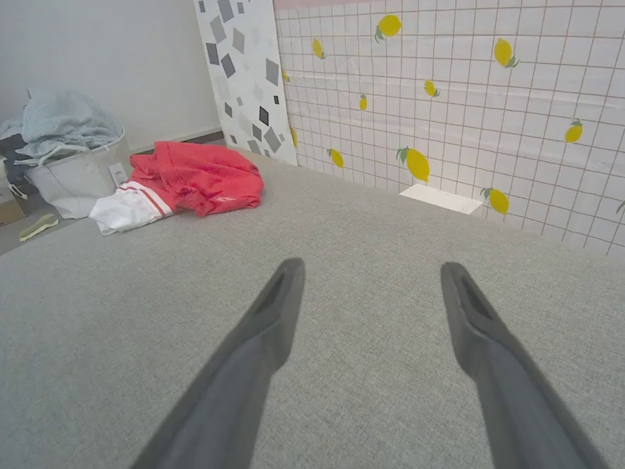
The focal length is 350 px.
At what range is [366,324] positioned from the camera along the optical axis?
26.3 cm

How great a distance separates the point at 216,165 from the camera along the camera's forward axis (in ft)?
1.648

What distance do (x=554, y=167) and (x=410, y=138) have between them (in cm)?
38.4

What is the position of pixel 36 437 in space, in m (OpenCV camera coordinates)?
(-0.181, 0.133, 0.244)

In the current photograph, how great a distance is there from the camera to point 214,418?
68mm

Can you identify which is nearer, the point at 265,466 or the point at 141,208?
the point at 265,466

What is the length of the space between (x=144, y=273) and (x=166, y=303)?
0.214 ft

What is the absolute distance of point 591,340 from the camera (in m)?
0.220

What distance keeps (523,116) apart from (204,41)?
4.432ft

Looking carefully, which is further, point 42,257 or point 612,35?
point 612,35

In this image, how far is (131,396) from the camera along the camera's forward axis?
25.1 cm

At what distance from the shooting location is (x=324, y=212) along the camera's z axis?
434 millimetres

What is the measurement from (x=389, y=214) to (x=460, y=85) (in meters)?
0.568

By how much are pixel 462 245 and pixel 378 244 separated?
87 mm

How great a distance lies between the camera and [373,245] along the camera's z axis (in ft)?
1.168

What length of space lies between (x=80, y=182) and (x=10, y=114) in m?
0.516

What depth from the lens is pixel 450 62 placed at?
2.594 feet

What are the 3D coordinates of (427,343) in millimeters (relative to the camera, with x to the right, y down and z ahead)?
(83, 78, 238)

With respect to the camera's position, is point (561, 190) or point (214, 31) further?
point (214, 31)

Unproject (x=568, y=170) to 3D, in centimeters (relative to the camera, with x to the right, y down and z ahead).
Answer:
(56.2, -14.1, 68.7)

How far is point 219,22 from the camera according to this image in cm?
138.8

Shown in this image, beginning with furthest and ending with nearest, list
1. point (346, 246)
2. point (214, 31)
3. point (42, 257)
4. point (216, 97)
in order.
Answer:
1. point (216, 97)
2. point (214, 31)
3. point (42, 257)
4. point (346, 246)

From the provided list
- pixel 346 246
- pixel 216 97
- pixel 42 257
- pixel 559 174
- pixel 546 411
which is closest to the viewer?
pixel 546 411
